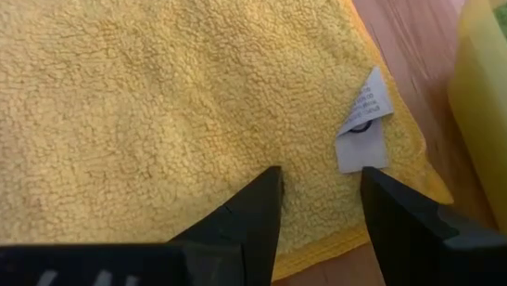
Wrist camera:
how far till the fingertips are even with the small white tag located at (x=363, y=128)
Roughly is fine. Spell it out.
=> Eight millimetres
The small white tag located at (x=363, y=128) is on the left or the right of the end effector?
=> Right
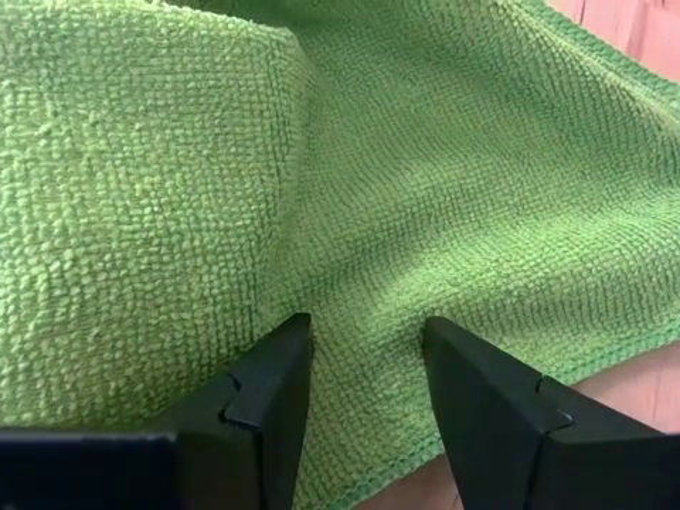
how far till the fingertips are even with the cloth located at (x=364, y=333)
Roughly is fine. Spell it out.
=> Six millimetres
